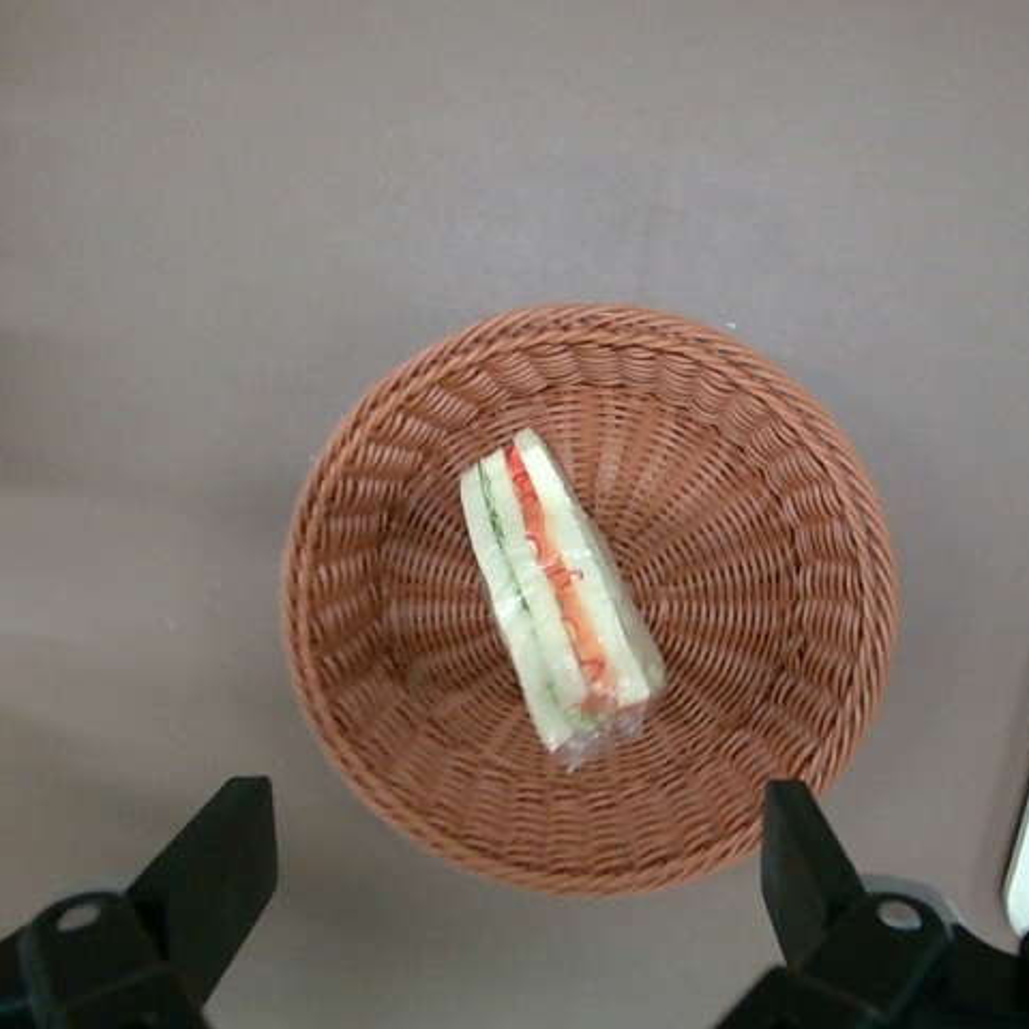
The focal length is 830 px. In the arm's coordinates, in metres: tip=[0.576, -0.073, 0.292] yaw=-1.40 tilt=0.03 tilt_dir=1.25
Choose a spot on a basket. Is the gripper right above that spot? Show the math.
Basket: pixel (753, 474)
Spot straight below the gripper: (567, 581)
Offset right in the picture: about 0.092 m
Offset up in the picture: about 0.036 m
Picture right, in the arm's axes = (cos(yaw), sin(yaw)) = (cos(-1.40), sin(-1.40)) = (0.170, -0.985)
Picture up, in the arm's axes = (-sin(yaw), cos(yaw)) = (0.985, 0.170)
Move = offset right * picture right + offset up * picture up = 0.092 * (0.170, -0.985) + 0.036 * (0.985, 0.170) = (0.051, -0.084) m
Goal = tip + move = (0.576, -0.073) + (0.051, -0.084) = (0.627, -0.157) m
Distance to move = sqrt(0.051^2 + (-0.084)^2) = 0.098 m
Lined up (within 0.02 m)? 0.098 >= 0.02, so no
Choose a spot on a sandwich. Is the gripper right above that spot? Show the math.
Sandwich: pixel (556, 599)
Spot straight below the gripper: (567, 581)
Offset right in the picture: about -0.005 m
Offset up in the picture: about -0.007 m
Picture right, in the arm's axes = (cos(yaw), sin(yaw)) = (cos(-1.40), sin(-1.40)) = (0.170, -0.985)
Picture up, in the arm's axes = (-sin(yaw), cos(yaw)) = (0.985, 0.170)
Move = offset right * picture right + offset up * picture up = -0.005 * (0.170, -0.985) + (-0.007) * (0.985, 0.170) = (-0.008, 0.004) m
Goal = tip + move = (0.576, -0.073) + (-0.008, 0.004) = (0.568, -0.069) m
Distance to move = sqrt((-0.008)^2 + 0.004^2) = 0.009 m
Lined up (within 0.02 m)? 0.009 < 0.02, so yes
